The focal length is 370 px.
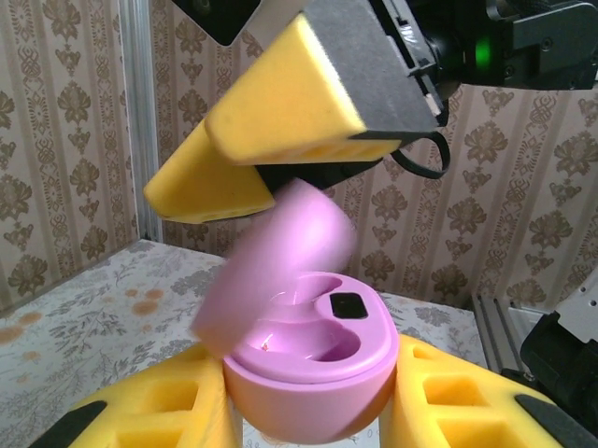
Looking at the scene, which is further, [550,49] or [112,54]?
[112,54]

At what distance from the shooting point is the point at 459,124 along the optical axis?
0.62 meters

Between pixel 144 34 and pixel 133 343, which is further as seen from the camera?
pixel 144 34

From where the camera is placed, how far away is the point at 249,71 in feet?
0.30

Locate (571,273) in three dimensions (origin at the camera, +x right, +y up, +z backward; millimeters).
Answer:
(485, -87, -649)

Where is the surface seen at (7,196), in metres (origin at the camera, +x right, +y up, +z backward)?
(-0.454, 0.043, -0.556)

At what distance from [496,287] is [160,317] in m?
0.61

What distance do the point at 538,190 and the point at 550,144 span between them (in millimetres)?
79

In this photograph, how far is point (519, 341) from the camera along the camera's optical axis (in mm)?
584

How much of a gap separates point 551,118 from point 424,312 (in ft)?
1.25

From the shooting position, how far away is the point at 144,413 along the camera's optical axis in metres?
0.06

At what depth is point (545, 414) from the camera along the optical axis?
0.188ft

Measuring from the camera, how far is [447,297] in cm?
73.0

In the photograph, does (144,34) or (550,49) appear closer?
(550,49)

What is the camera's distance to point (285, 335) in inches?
3.07

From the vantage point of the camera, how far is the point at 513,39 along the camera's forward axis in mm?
191

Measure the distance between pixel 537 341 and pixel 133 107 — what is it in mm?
802
